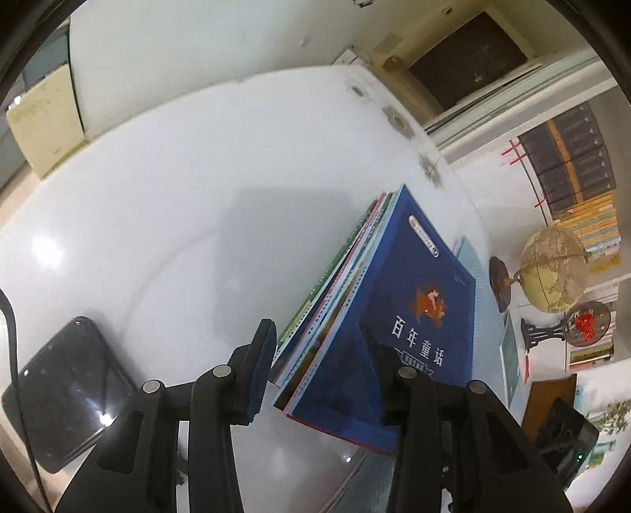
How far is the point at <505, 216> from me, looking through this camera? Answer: About 44.5 centimeters
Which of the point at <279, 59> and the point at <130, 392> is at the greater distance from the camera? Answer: The point at <279, 59>
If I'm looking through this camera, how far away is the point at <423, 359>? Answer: About 17.9 centimeters
